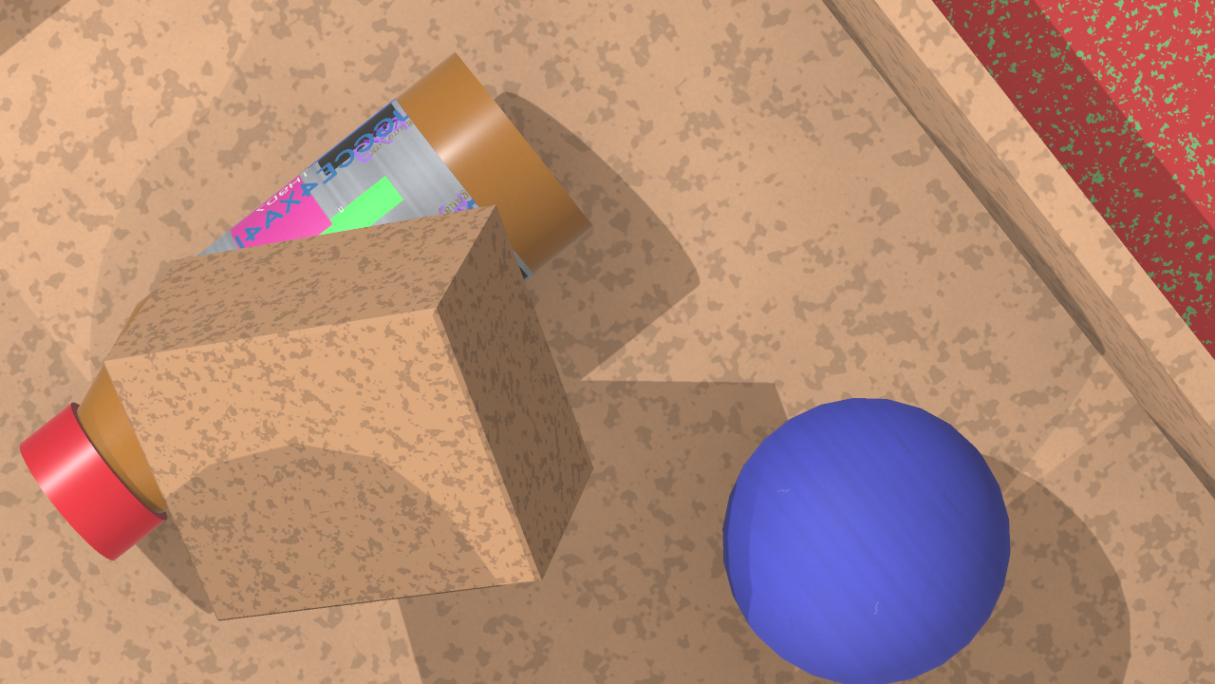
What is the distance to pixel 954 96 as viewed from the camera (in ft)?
1.907

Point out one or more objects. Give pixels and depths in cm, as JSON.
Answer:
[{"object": "box", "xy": [354, 416], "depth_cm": 56.0}]

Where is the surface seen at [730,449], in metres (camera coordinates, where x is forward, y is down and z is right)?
(0.655, 0.022, 0.025)

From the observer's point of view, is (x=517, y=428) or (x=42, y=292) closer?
(x=517, y=428)

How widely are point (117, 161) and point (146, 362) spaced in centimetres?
9.9

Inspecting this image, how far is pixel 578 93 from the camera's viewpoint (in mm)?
653

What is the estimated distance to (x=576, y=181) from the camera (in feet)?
2.144

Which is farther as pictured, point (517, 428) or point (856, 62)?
point (856, 62)

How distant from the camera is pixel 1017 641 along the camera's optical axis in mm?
656

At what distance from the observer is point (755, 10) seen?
653 mm

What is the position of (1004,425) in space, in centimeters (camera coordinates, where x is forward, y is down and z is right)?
(65.5, 1.7, 8.2)

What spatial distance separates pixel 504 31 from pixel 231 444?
0.125 metres

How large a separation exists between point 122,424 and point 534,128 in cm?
10.6

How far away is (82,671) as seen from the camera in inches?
25.82

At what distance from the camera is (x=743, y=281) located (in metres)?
0.654

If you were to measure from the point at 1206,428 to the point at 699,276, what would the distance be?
0.117 metres

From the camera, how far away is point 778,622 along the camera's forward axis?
0.611 meters
